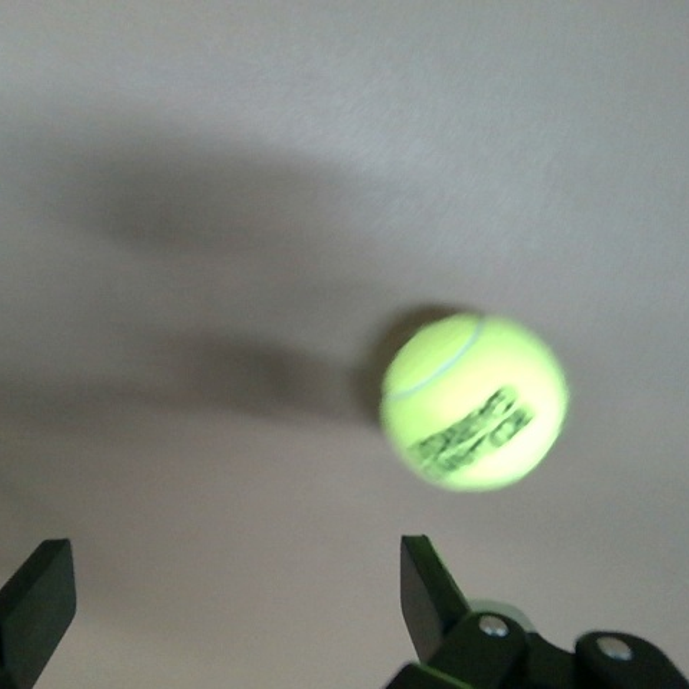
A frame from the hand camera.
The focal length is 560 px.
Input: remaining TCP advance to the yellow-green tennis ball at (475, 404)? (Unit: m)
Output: 0.027 m
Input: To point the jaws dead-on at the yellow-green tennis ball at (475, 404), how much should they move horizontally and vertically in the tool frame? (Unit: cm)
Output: right 7.9 cm / up 3.7 cm
